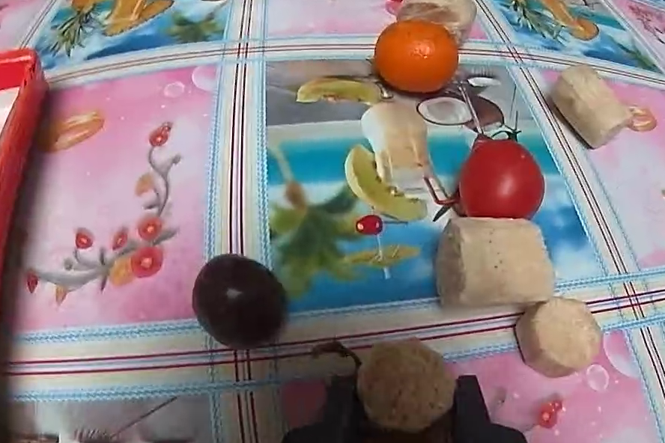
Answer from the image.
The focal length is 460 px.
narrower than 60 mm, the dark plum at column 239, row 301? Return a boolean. True
